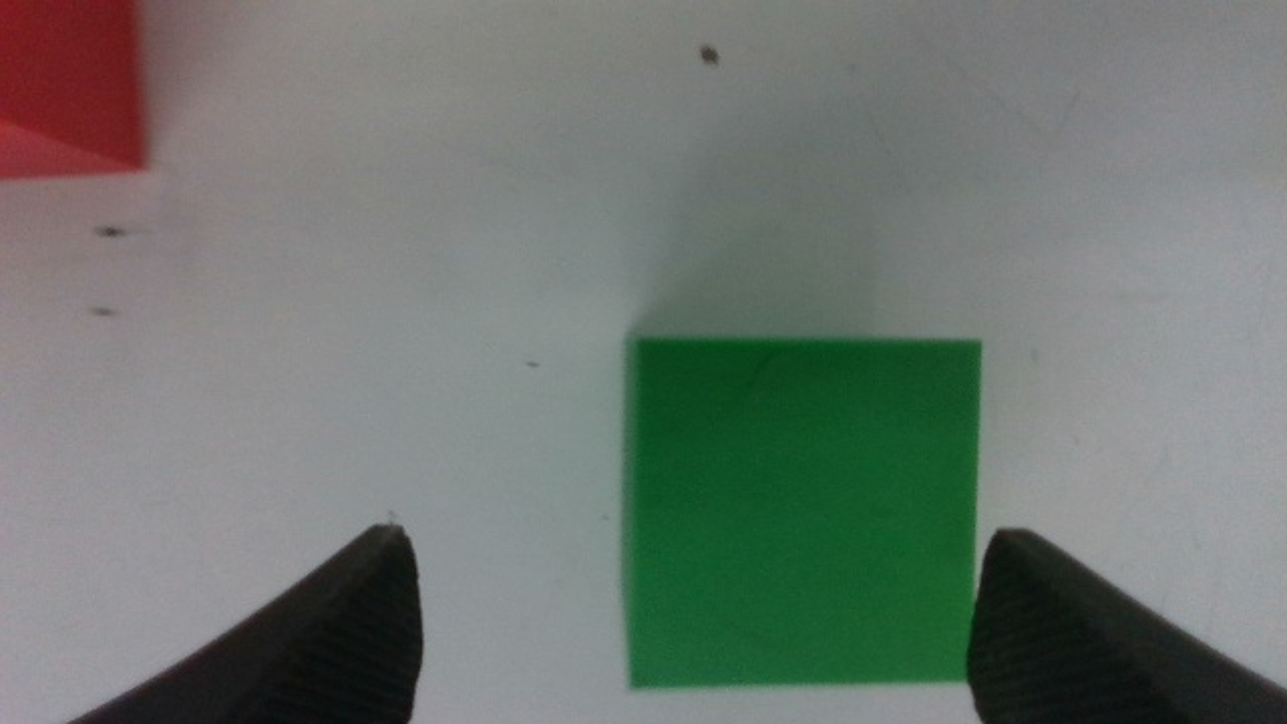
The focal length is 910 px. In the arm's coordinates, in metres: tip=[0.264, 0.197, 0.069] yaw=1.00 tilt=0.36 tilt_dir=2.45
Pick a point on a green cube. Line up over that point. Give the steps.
Green cube: pixel (801, 455)
Spot straight below the gripper: (677, 554)
Error right in the image ≈ 0.019 m
Error up in the image ≈ 0.016 m
Image right, in the arm's axes = (cos(yaw), sin(yaw)) = (cos(1.00), sin(1.00)) = (0.540, 0.841)
Image up, in the arm's axes = (-sin(yaw), cos(yaw)) = (-0.841, 0.540)
Move = error right · image right + error up · image up = 0.019 · (0.540, 0.841) + 0.016 · (-0.841, 0.540) = (-0.003, 0.025) m
New position = tip + move = (0.264, 0.197) + (-0.003, 0.025) = (0.261, 0.222) m
Length of the move = √((-0.003)² + 0.025²) = 0.025 m
Lined up to begin with (within 0.02 m)? 0.025 ≥ 0.02, so no
